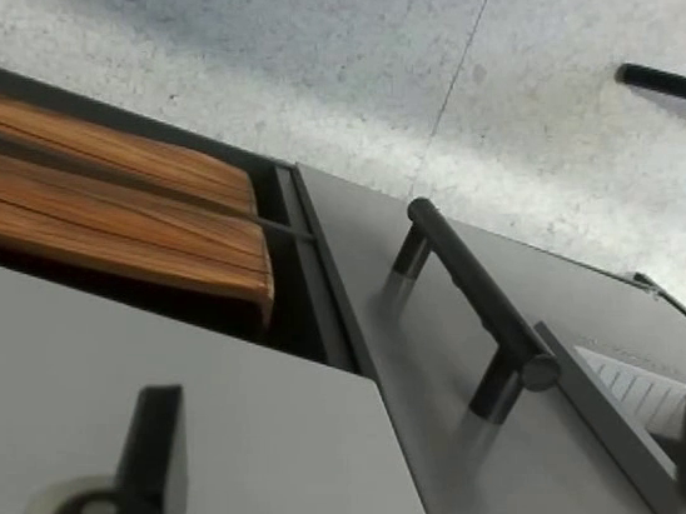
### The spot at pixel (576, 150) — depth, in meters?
0.786 m

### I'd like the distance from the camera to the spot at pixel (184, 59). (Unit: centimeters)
73.2 cm

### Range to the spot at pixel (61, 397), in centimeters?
26.7 cm

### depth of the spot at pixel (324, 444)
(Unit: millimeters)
302 mm

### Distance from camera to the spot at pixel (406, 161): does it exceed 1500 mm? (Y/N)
N

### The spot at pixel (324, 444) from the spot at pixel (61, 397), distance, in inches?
3.5 in

